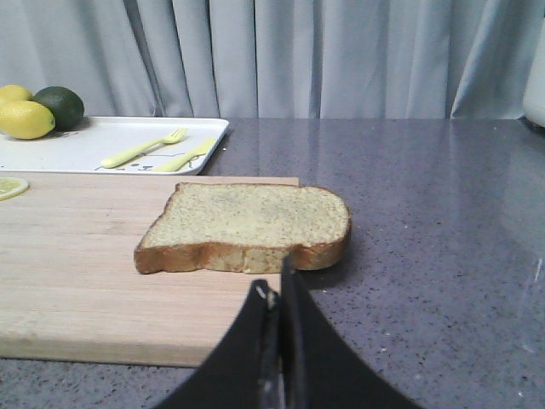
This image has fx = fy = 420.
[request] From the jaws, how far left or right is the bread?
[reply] 17mm left
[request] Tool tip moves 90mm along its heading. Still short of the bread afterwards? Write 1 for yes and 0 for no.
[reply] 1
